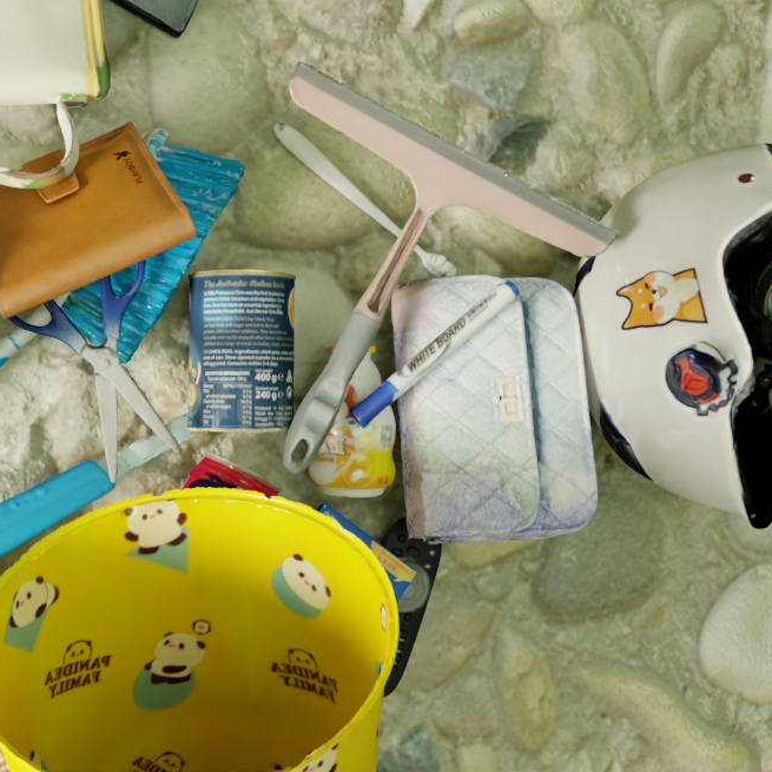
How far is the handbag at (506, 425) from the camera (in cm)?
78.4
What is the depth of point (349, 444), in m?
0.75
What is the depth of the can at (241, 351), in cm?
75.2
